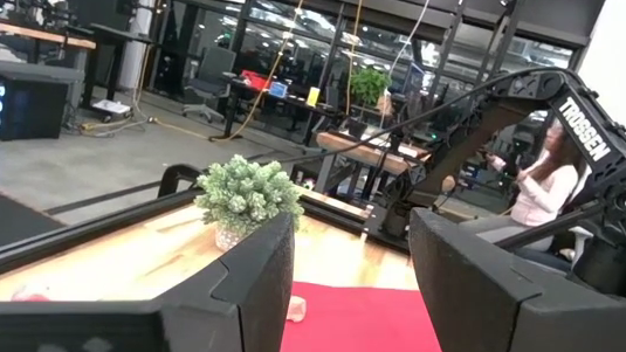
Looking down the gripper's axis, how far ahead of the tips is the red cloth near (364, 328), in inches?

approximately 10.8 in

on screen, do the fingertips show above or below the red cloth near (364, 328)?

above

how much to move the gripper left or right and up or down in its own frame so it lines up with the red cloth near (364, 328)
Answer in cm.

right: 5.0 cm and down: 30.2 cm

